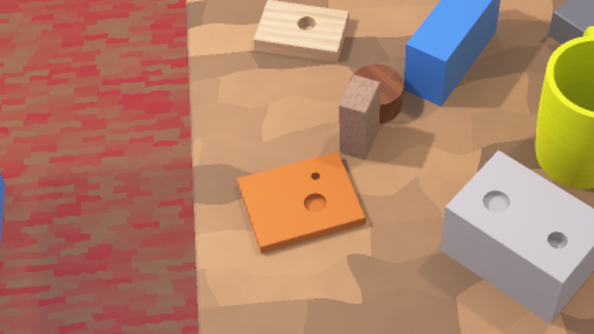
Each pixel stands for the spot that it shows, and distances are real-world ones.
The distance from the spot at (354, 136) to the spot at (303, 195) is 6.0 cm.
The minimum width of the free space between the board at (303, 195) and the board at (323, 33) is 9.9 cm.
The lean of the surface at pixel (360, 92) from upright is 90 deg.
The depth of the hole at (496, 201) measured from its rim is 0.5 cm.
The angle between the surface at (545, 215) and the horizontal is 0 deg.
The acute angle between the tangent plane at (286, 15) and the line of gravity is 90 deg.
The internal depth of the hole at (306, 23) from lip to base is 1.1 cm.
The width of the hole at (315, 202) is 1.7 cm.
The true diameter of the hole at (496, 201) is 1.9 cm.
